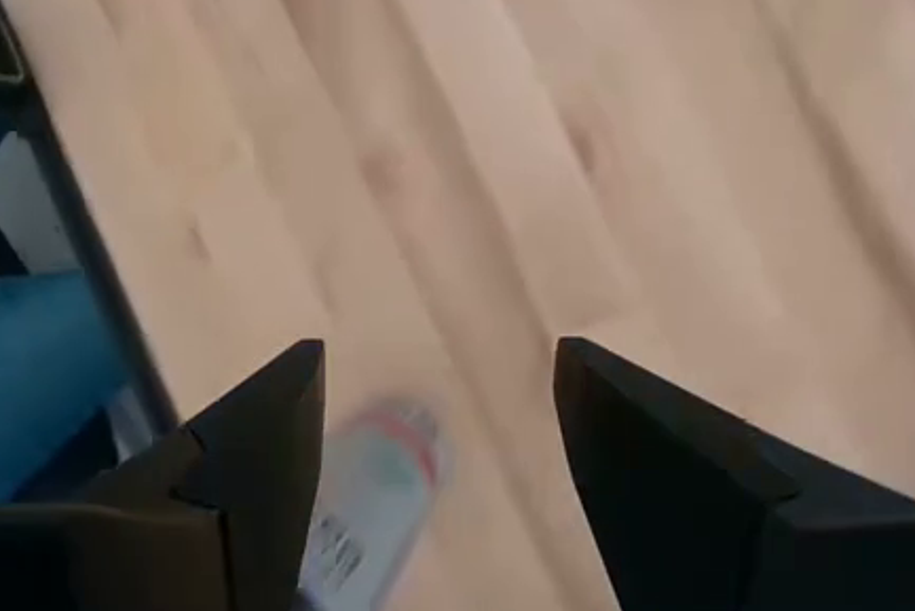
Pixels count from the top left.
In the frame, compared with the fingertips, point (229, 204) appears higher.
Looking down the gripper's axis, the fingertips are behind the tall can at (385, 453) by 128 millimetres.
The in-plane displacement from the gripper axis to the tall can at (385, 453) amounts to 9 millimetres left and 116 millimetres down.
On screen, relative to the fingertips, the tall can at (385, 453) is lower.
